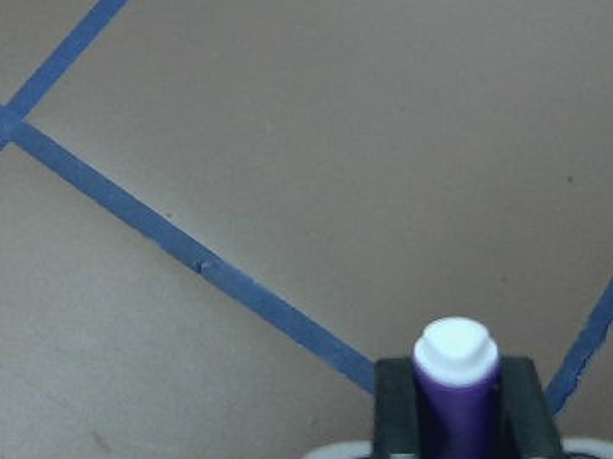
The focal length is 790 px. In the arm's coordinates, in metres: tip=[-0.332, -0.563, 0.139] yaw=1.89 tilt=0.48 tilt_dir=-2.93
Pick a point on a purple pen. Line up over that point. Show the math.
Purple pen: at (458, 360)
Spot straight below the gripper: (453, 408)
Error right in the picture: about -0.002 m
Error up in the picture: about 0.008 m
Picture right, in the arm's axes = (cos(yaw), sin(yaw)) = (cos(1.89), sin(1.89)) = (-0.314, 0.949)
Picture up, in the arm's axes = (-sin(yaw), cos(yaw)) = (-0.949, -0.314)
Move = error right * picture right + error up * picture up = -0.002 * (-0.314, 0.949) + 0.008 * (-0.949, -0.314) = (-0.007, -0.004) m
Goal = tip + move = (-0.332, -0.563) + (-0.007, -0.004) = (-0.339, -0.567) m
Distance to move = sqrt((-0.007)^2 + (-0.004)^2) = 0.008 m
Already lined up (within 0.02 m)? 0.008 < 0.02, so yes
